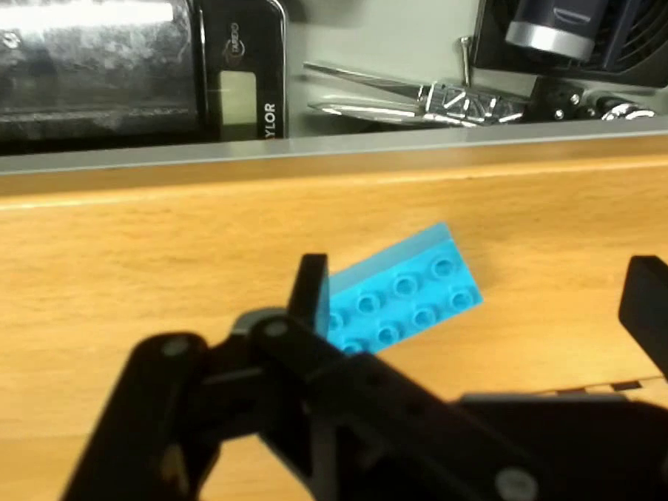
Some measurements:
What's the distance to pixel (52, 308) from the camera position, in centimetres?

25.1 cm

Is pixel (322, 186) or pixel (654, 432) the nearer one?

Pixel (654, 432)

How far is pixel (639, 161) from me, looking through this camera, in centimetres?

21.5 cm

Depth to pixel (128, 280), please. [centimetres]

24.4 cm

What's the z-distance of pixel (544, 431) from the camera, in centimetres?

8.5 cm

